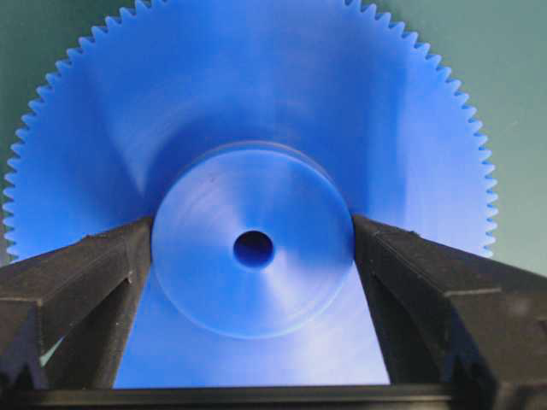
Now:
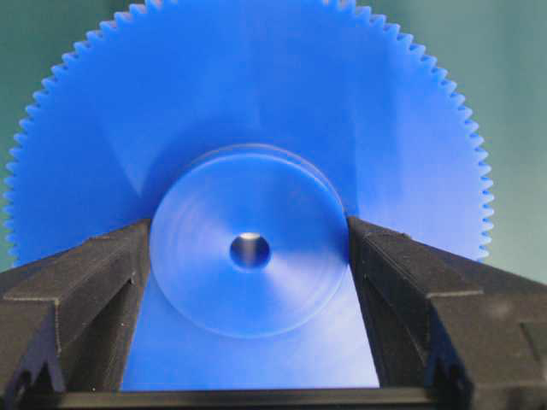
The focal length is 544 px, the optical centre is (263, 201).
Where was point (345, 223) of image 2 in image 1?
moved
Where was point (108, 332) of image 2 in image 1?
on the gripper
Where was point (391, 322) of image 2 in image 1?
on the gripper
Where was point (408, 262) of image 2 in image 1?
on the gripper
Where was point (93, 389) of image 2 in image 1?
on the gripper
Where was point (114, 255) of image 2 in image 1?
on the gripper
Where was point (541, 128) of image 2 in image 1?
out of view
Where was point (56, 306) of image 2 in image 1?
on the gripper
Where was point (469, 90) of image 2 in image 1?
out of view
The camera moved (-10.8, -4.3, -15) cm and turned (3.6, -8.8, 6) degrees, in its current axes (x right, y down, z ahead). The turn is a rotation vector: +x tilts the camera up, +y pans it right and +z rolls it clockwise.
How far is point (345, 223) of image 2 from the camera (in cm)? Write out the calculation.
Same point in image 1: it moved, so can't triangulate
Estimated depth ~ 15.9 cm
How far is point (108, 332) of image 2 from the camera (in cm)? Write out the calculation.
Same point in image 1: it moves with the camera, so can't triangulate
Estimated depth ~ 13.3 cm
